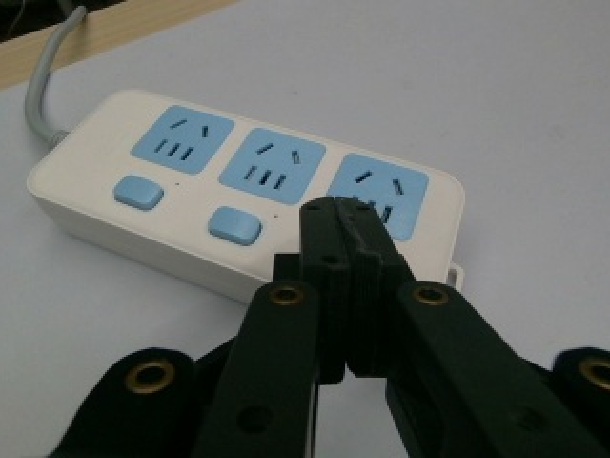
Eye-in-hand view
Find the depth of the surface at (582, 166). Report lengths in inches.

7.8 inches

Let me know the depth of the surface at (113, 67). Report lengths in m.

0.255 meters

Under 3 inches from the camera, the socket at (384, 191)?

no

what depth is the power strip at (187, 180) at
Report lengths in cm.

16.2 centimeters

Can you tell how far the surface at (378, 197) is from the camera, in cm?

15.4 centimeters

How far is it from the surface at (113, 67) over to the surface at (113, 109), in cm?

8.7 centimeters

